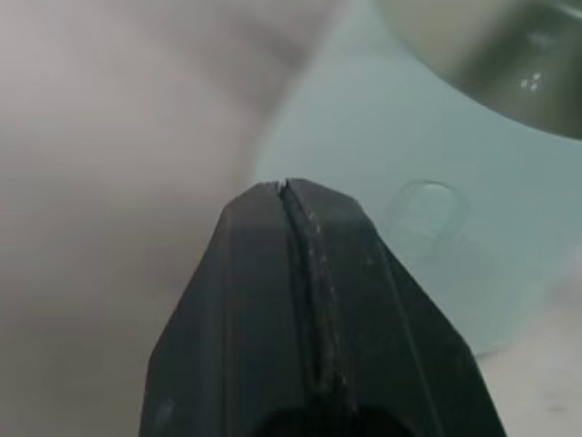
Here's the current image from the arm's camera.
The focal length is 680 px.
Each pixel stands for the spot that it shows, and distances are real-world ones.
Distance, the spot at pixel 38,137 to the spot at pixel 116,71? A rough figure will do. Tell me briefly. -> Looks like 0.03 m.
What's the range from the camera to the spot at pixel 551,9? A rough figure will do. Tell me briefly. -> Looks like 0.11 m.
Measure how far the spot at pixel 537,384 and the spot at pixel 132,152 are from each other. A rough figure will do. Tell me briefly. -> Roughly 0.11 m in a straight line.
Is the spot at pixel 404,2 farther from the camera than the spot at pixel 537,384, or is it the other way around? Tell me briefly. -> That's the spot at pixel 537,384.
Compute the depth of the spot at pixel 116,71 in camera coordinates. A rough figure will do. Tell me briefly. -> Roughly 0.18 m.
